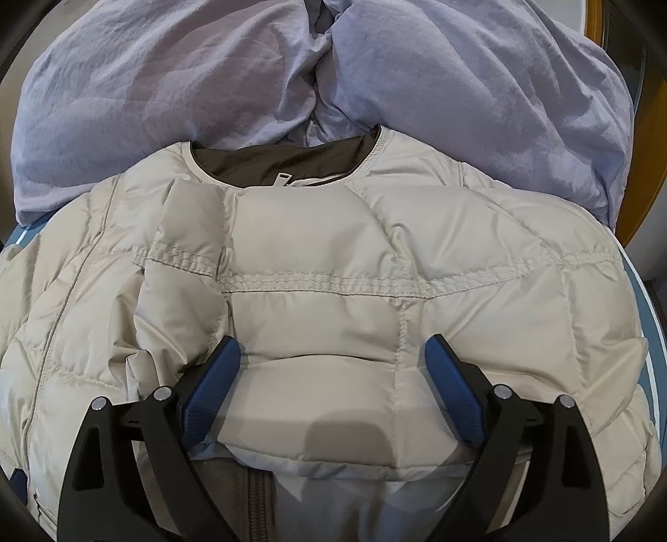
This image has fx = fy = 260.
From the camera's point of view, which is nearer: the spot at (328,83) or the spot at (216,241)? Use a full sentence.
Comparing the spot at (328,83) with the spot at (216,241), the nearer to the camera is the spot at (216,241).
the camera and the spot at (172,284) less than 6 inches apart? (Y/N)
Y.
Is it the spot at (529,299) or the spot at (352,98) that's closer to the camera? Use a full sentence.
Of the spot at (529,299) and the spot at (352,98), the one in front from the camera's view is the spot at (529,299).
